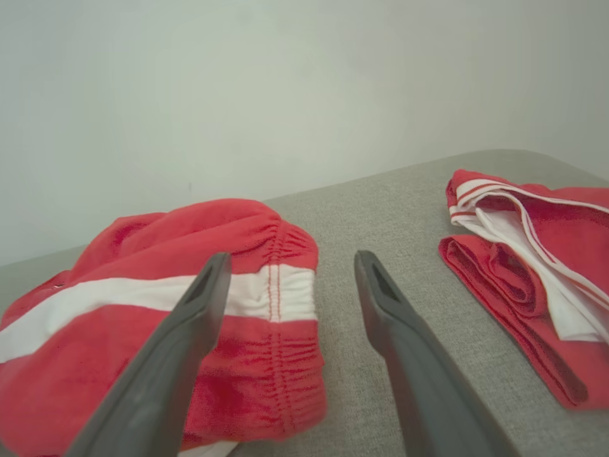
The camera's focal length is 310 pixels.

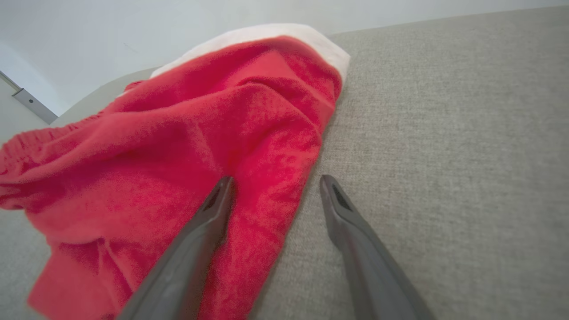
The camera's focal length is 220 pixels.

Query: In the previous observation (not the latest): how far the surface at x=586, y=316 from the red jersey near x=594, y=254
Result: Somewhere around 4.7 centimetres.
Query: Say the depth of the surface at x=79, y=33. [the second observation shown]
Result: It's 53.0 centimetres away.
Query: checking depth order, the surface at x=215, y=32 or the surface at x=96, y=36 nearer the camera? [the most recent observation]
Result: the surface at x=215, y=32
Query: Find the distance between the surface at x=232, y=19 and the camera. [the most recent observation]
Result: 41.5 centimetres.
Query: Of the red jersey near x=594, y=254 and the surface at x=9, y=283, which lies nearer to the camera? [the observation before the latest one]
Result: Pretty sure it's the red jersey near x=594, y=254.
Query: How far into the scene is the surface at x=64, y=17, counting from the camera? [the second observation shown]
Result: The depth is 50.4 centimetres.
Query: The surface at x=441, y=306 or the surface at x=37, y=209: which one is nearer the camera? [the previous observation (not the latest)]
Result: The surface at x=441, y=306 is closest.
